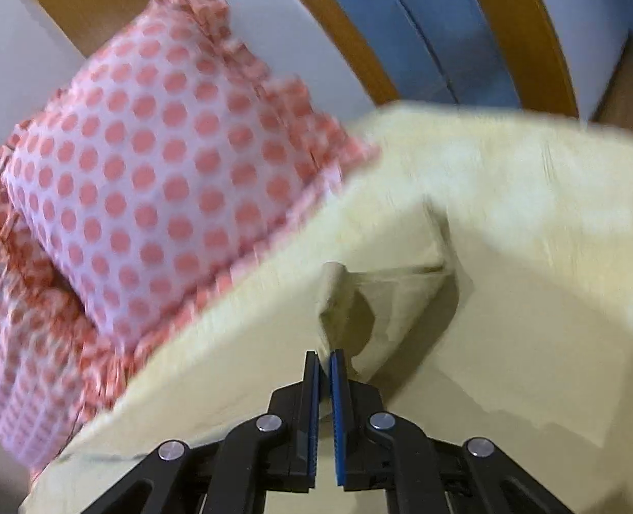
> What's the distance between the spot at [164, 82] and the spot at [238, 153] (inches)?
5.2 inches
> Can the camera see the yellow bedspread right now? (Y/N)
Y
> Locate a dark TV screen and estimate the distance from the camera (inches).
There isn't a dark TV screen in this view.
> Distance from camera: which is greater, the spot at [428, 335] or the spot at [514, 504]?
the spot at [428, 335]
